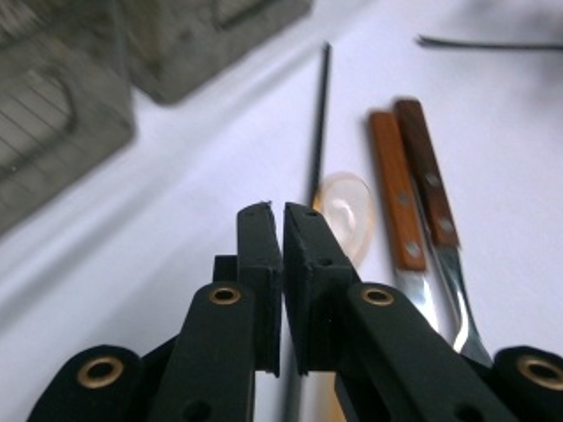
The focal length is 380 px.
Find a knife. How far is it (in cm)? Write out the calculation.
Location: (400, 203)
Edge pixels: (387, 224), (417, 219)
Size in the image = √((417 − 387)² + (224 − 219)²) = 30 px
Physical size ≈ 1.4 cm
Distance from the camera = focal length × physical size / size in the image = 380 × 1.4 / 30 = 17.7 cm
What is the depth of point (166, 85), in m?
0.20
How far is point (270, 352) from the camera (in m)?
0.08
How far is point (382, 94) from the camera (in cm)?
24.0
